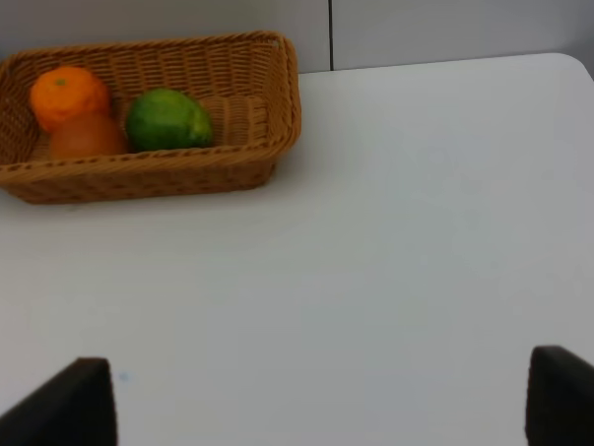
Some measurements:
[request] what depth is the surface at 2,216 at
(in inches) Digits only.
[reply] 22.1
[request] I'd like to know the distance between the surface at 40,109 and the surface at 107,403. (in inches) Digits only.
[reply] 20.9
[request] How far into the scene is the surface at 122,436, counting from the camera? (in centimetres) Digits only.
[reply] 40.5
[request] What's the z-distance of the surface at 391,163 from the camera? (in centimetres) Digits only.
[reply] 58.6
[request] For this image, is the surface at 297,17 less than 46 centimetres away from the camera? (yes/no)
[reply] No
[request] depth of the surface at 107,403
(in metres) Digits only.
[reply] 0.116
